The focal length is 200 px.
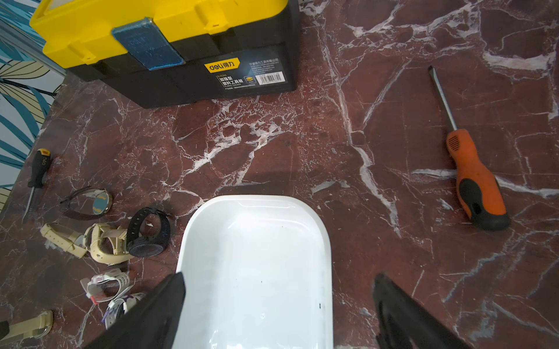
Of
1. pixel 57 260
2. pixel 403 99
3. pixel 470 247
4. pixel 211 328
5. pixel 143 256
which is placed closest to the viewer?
pixel 470 247

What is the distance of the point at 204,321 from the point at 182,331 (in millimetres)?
33

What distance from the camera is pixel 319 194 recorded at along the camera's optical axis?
260 millimetres

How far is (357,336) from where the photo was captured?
20.5cm

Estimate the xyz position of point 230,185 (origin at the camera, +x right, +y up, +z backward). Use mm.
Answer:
(-68, -20, -304)

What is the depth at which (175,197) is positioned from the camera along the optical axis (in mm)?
329

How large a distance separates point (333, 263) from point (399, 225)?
85 mm

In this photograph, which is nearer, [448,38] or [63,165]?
[448,38]

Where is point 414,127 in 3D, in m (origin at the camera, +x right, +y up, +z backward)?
(0.179, 0.053, -0.251)

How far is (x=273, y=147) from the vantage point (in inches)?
11.91

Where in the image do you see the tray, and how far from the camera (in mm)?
(256, 230), 263 mm

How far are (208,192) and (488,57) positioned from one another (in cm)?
41.9

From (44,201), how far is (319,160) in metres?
0.595

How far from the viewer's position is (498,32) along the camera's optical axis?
0.256 metres

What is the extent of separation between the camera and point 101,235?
0.923 feet

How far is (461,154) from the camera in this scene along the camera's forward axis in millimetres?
211

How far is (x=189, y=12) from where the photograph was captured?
0.204 metres
